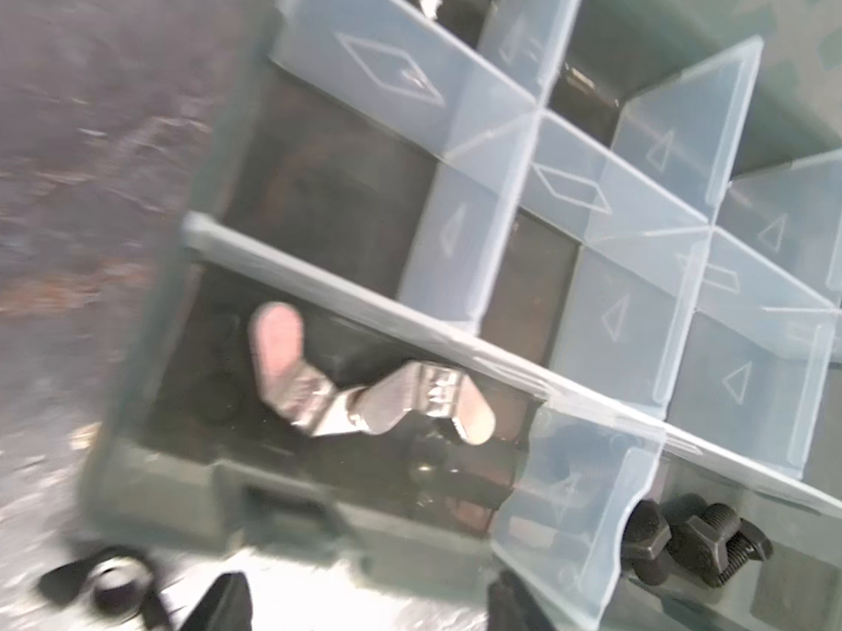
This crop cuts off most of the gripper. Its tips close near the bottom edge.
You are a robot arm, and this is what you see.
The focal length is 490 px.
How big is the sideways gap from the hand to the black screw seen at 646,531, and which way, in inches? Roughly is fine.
right: 5

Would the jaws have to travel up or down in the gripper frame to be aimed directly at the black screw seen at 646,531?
down

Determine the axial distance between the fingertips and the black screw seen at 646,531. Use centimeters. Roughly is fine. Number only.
9

